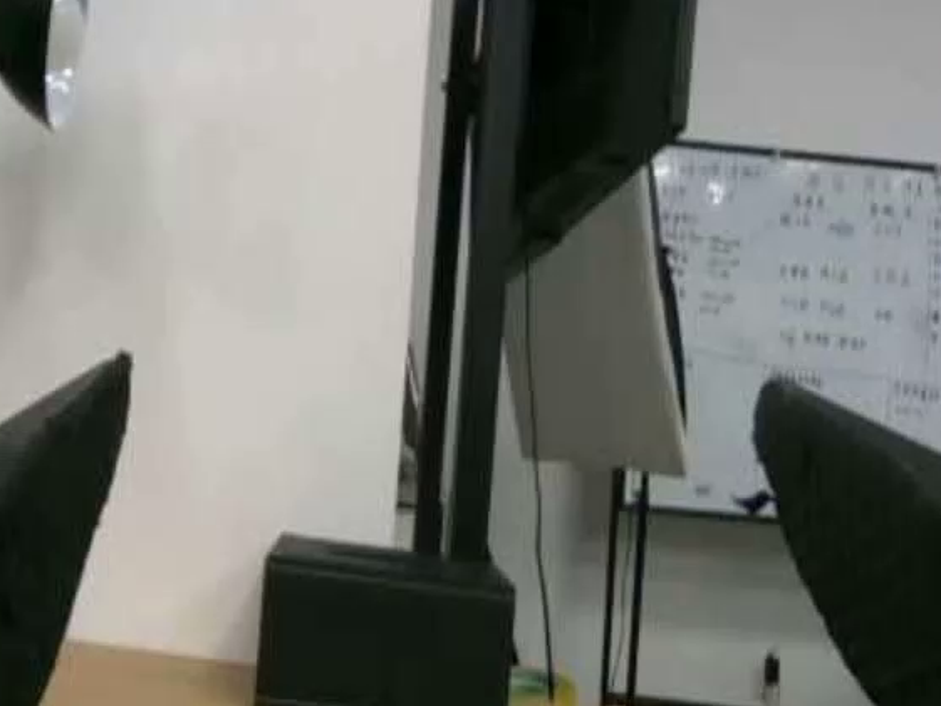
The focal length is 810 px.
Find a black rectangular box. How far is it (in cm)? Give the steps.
Position in the image: (379, 636)
Opposite edges: (262, 622), (510, 652)
Apparent span = √((510 - 262)² + (652 - 622)²) = 250 px
Real span ≈ 19.7 cm
Depth = focal length · real span / apparent span = 810 · 19.7 / 250 = 63.8 cm
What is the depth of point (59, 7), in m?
0.63
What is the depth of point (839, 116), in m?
2.83
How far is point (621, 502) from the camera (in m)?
2.74
